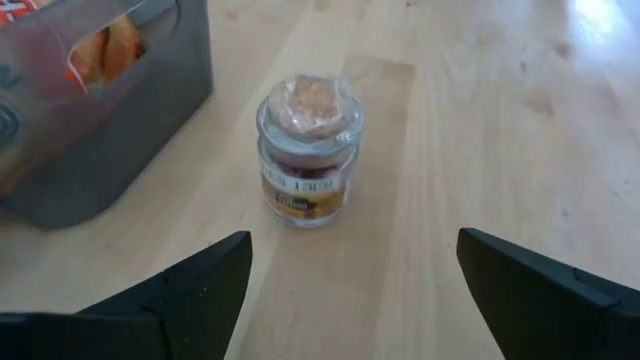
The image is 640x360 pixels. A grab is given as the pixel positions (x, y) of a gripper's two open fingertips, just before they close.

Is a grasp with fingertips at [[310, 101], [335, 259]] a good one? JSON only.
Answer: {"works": true}

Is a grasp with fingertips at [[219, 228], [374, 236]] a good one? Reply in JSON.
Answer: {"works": false, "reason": "slips"}

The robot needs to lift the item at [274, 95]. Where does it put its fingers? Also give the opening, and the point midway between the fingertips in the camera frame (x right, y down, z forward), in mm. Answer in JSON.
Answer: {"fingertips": [[236, 164], [382, 171]], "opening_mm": 58, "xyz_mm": [-5, -6, 129]}

